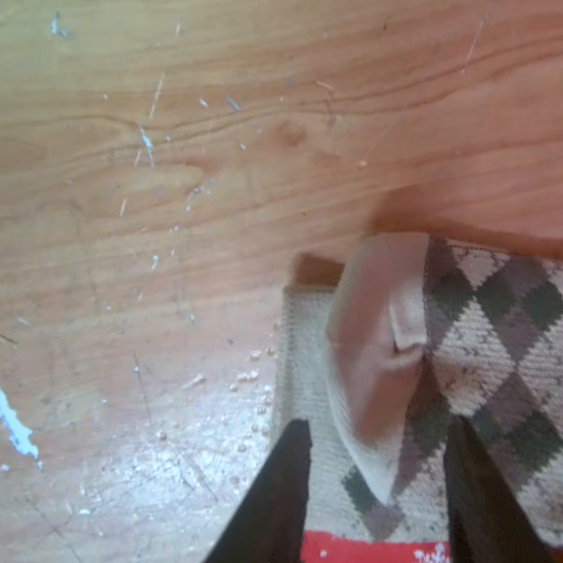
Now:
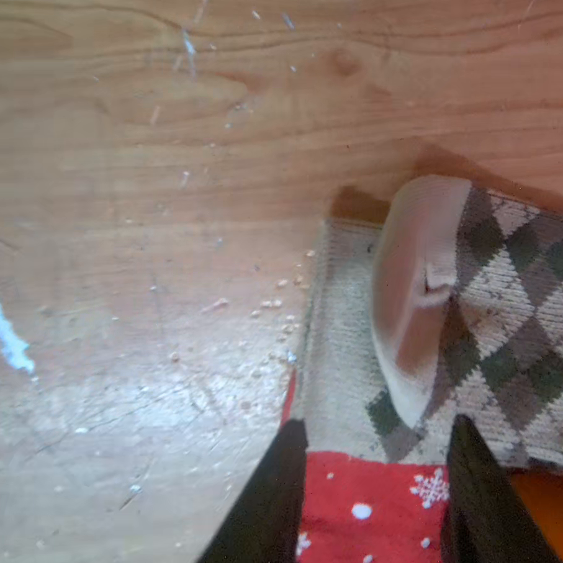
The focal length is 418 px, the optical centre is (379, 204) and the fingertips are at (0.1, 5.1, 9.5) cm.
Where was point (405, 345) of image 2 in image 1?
[367, 416]
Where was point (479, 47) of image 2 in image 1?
[424, 98]
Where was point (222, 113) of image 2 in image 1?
[182, 197]
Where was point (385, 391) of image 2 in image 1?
[356, 466]
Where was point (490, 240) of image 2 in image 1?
[457, 293]
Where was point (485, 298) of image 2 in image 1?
[460, 355]
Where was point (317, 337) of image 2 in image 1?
[286, 411]
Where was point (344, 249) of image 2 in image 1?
[305, 317]
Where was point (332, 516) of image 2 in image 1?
out of view
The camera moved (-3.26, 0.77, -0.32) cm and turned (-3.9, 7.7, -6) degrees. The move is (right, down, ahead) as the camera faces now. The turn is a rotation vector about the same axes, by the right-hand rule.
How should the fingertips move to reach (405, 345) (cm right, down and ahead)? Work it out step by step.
Same point in image 1: (367, 416)
Lens distortion: small
Corrected for the turn = (367, 416) rotated by (3.9, -7.7, 6) degrees = (291, 379)
Disparity in x = 291 − 405 = -114 px
Pixels from centre = 291 − 379 = -88 px
Depth = (focal length × move right − pixels from centre × move ahead) ÷ disparity = (418 × (-3.26) − (-88) × (-0.32)) ÷ (-114) = (-1362.68 − 28.16) ÷ (-114) = -1390.84 ÷ (-114) = 12.2 cm
Right of the camera ≈ 0.8 cm
Down from the camera ≈ 3.8 cm
Offset = (right, down, depth) − fingertips = (0.8, 3.8, 12.2) − (0.1, 5.1, 9.5) = (0.7, -1.3, 2.7) cm
If I closed now, would that point be between the fingertips? no
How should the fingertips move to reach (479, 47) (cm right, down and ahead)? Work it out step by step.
Same point in image 1: (424, 98)
Lens distortion: small
Corrected for the turn = (424, 98) rotated by (3.9, -7.7, 6) degrees = (381, 70)
Disparity in x = 381 − 479 = -98 px
Pixels from centre = 381 − 379 = 2 px
Depth = (focal length × move right − pixels from centre × move ahead) ÷ disparity = (418 × (-3.26) − 2 × (-0.32)) ÷ (-98) = (-1362.68 − (-0.64)) ÷ (-98) = -1362.04 ÷ (-98) = 13.9 cm
Right of the camera ≈ 3.3 cm
Down from the camera ≈ -4.9 cm
Offset = (right, down, depth) − fingertips = (3.3, -4.9, 13.9) − (0.1, 5.1, 9.5) = (3.2, -10.0, 4.4) cm
If I closed now, would that point be between the fingertips? no
